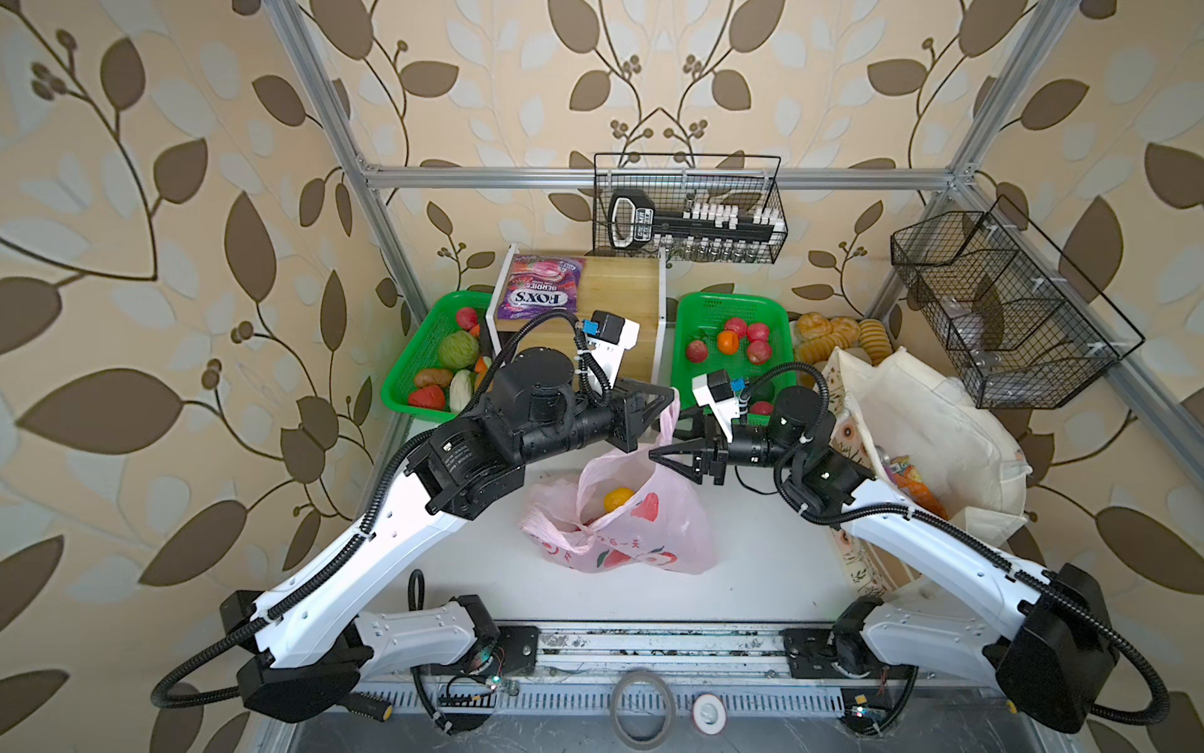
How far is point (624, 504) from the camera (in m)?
0.652
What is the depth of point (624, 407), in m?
0.475
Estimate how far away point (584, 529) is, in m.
0.627
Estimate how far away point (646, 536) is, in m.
0.695
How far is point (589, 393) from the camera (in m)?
0.488
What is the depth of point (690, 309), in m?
1.144
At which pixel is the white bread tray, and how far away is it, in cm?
(816, 334), 115.0 cm
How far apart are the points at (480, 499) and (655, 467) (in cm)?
28.7
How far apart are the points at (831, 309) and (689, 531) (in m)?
0.775
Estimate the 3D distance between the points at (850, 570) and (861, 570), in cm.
1.9
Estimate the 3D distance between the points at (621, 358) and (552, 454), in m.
0.124
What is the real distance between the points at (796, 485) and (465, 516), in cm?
38.8
